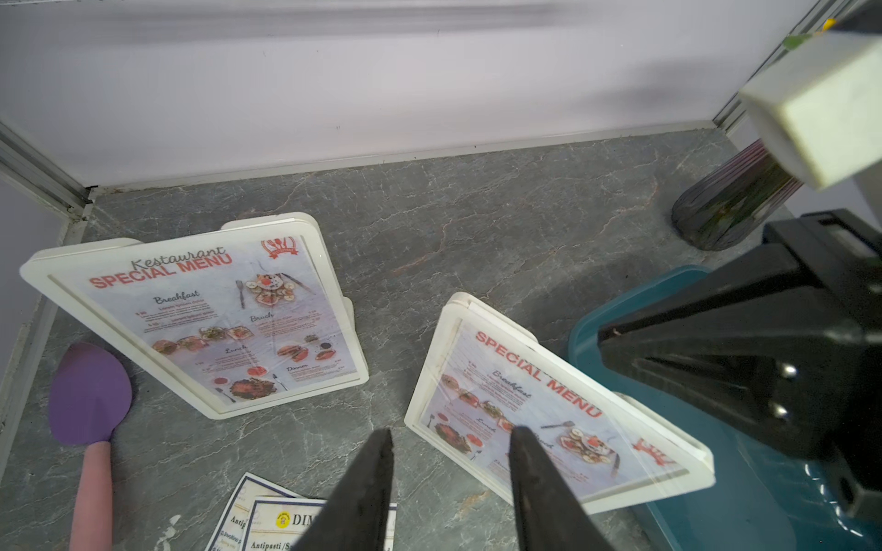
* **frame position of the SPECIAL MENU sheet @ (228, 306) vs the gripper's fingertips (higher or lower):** higher
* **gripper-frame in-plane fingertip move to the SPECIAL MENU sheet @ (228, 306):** left by 16.5cm; down by 4.1cm
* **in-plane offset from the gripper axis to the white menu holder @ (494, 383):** right by 3.4cm; down by 7.0cm
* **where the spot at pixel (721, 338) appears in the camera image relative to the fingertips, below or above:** above
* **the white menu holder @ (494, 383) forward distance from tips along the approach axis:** 9.2cm
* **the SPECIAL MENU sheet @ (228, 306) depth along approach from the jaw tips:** 13.7cm
